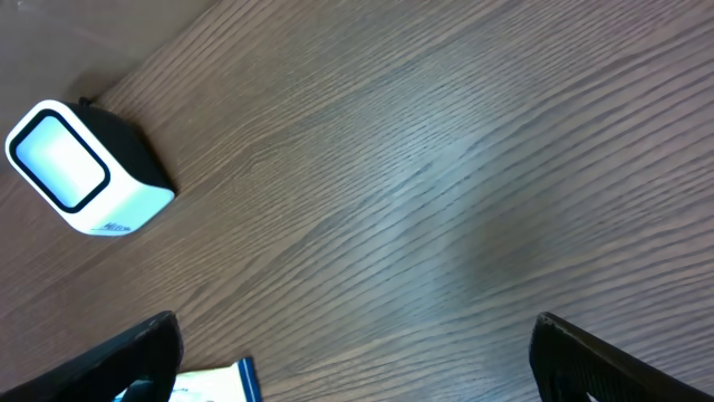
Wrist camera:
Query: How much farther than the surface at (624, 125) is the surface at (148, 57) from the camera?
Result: 12.8 cm
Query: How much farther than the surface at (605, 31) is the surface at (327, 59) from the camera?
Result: 6.5 cm
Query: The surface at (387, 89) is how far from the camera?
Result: 32.2 cm
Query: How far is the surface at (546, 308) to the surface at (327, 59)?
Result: 28.6 cm
